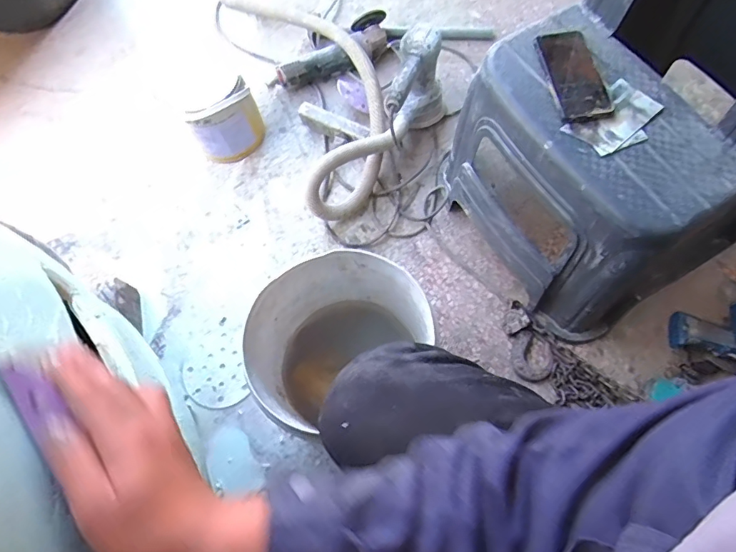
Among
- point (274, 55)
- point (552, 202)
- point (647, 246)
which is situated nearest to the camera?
point (647, 246)

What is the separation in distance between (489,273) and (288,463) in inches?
20.10

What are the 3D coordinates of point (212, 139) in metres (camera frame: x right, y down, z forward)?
(-0.326, -0.287, 1.044)

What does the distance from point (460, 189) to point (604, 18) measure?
0.361 metres

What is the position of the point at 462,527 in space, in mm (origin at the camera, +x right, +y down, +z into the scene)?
(63, 167, 324)

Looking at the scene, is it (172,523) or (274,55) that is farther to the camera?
(274,55)

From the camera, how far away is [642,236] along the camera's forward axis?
620 mm

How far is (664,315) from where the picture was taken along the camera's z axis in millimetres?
876

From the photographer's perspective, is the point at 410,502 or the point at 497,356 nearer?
the point at 410,502

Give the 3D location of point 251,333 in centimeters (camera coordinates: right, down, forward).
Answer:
(-16.1, 8.0, 69.0)

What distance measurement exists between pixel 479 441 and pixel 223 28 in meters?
1.304

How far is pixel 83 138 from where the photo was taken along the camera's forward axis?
1212mm

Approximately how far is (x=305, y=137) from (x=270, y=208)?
19.7 centimetres

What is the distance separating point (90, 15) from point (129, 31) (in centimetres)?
21.5

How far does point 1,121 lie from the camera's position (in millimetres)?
1355

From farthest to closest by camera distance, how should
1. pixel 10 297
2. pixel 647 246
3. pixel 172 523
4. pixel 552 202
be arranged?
pixel 552 202 > pixel 647 246 > pixel 10 297 > pixel 172 523

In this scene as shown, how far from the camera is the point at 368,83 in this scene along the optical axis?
1052 mm

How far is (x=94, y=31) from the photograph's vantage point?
143.8 centimetres

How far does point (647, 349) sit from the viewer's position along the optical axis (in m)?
0.876

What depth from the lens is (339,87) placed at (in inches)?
44.33

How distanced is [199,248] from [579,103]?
766 millimetres

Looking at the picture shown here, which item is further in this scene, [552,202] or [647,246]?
[552,202]

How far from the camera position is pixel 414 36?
98.0 centimetres
